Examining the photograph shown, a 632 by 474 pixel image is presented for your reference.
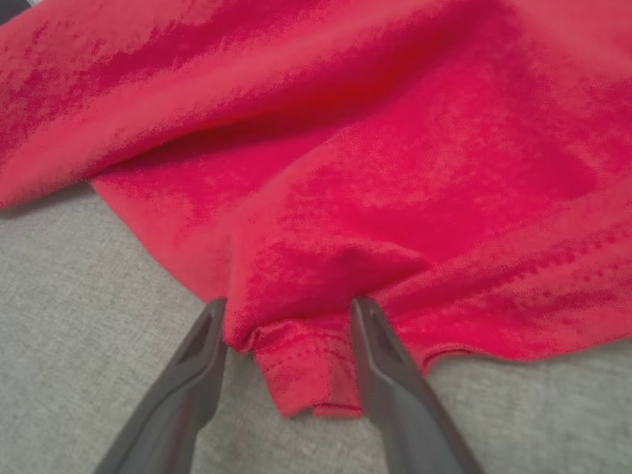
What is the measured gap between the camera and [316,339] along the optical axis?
9.2 centimetres

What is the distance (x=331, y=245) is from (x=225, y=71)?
0.302ft

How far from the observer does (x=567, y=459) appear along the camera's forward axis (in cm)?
6.2

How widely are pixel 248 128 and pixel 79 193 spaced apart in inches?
3.93

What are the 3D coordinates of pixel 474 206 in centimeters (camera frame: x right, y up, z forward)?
(4.1, 0.8, 10.4)

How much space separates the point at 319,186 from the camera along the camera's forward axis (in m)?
0.11

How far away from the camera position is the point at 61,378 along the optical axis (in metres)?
0.11

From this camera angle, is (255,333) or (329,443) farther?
(255,333)

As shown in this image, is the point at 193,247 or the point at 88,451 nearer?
the point at 88,451

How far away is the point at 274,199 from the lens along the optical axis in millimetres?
108

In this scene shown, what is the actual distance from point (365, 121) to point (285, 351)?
7.7 centimetres

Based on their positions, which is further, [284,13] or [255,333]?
[284,13]

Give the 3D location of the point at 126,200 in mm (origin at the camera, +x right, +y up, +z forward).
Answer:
(-78, 15, 153)

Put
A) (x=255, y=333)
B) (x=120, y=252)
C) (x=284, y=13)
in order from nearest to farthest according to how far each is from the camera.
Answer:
(x=255, y=333) < (x=120, y=252) < (x=284, y=13)

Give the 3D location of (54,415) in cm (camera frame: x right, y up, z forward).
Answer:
(-7.8, -5.3, 10.2)

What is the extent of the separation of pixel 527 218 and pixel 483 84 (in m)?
0.04

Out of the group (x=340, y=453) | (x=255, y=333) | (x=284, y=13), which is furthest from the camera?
(x=284, y=13)

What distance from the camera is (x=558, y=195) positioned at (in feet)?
0.33

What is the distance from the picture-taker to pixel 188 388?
0.07 metres

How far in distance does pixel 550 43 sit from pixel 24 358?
18.6 cm

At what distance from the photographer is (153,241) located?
13.4cm

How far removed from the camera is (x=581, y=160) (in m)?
0.10

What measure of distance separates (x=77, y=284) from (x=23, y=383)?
3.8 cm
